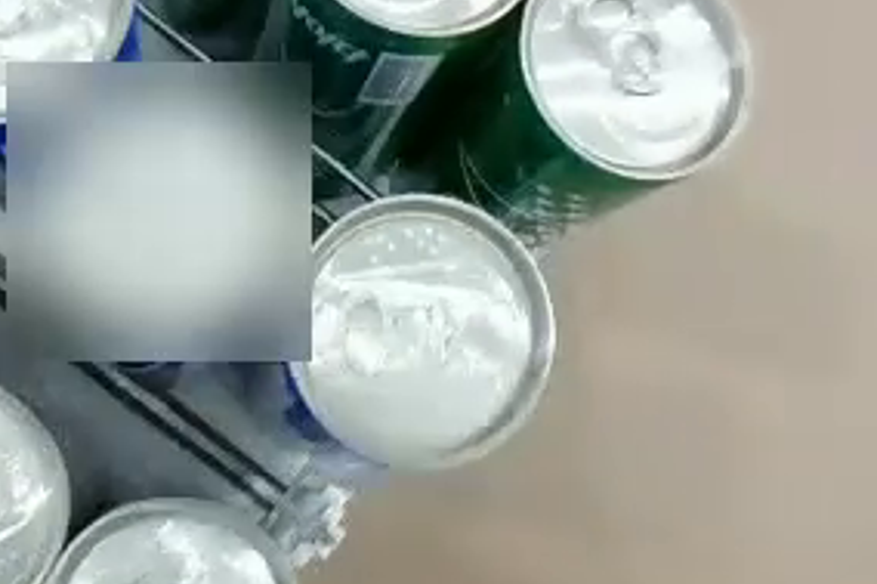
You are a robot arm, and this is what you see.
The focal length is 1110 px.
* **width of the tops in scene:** 1.9 inches
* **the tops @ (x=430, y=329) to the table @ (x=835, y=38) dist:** 10.7 inches
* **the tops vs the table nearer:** the tops
